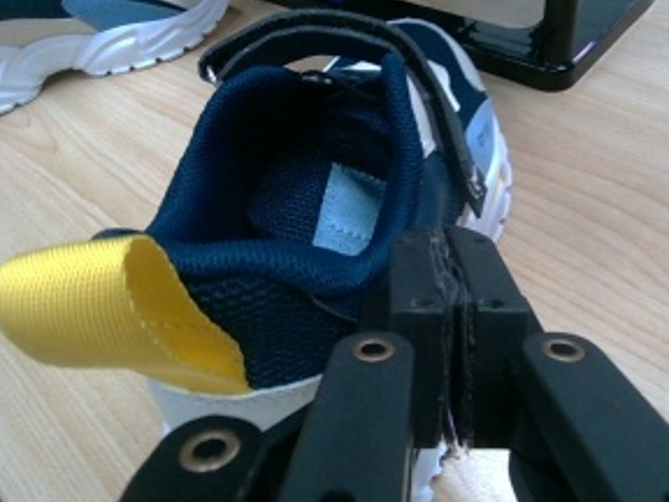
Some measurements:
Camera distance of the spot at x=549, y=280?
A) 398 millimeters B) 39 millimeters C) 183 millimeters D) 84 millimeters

C

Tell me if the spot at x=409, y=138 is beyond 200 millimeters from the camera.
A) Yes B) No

B

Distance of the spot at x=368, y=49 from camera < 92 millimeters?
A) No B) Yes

A

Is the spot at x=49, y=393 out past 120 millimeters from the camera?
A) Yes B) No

A

